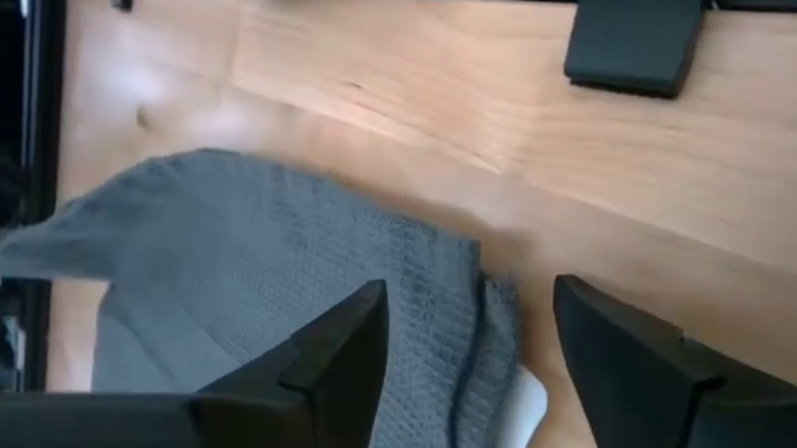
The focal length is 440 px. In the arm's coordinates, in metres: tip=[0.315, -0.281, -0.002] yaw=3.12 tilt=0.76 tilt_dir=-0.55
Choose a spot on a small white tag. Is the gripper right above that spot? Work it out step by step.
Small white tag: pixel (524, 413)
Spot straight below the gripper: (484, 303)
Gap right in the image ≈ 0.011 m
Gap up in the image ≈ -0.026 m
Image right, in the arm's axes = (cos(yaw), sin(yaw)) = (cos(3.12), sin(3.12)) = (-1.000, 0.022)
Image up, in the arm's axes = (-sin(yaw), cos(yaw)) = (-0.022, -1.000)
Move = gap right · image right + gap up · image up = 0.011 · (-1.000, 0.022) + (-0.026) · (-0.022, -1.000) = (-0.010, 0.026) m
Goal = tip + move = (0.315, -0.281) + (-0.010, 0.026) = (0.305, -0.255) m
Distance to move = √((-0.010)² + 0.026²) = 0.028 m
Lined up (within 0.02 m)? 0.028 ≥ 0.02, so no
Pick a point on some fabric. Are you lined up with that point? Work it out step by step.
Fabric: pixel (228, 242)
Spot straight below the gripper: (484, 303)
Gap right in the image ≈ -0.150 m
Gap up in the image ≈ 0.012 m
Image right, in the arm's axes = (cos(yaw), sin(yaw)) = (cos(3.12), sin(3.12)) = (-1.000, 0.022)
Image up, in the arm's axes = (-sin(yaw), cos(yaw)) = (-0.022, -1.000)
Move = gap right · image right + gap up · image up = -0.150 · (-1.000, 0.022) + 0.012 · (-0.022, -1.000) = (0.150, -0.015) m
Goal = tip + move = (0.315, -0.281) + (0.150, -0.015) = (0.465, -0.296) m
Distance to move = √(0.150² + (-0.015)²) = 0.151 m
Lined up (within 0.02 m)? 0.151 ≥ 0.02, so no
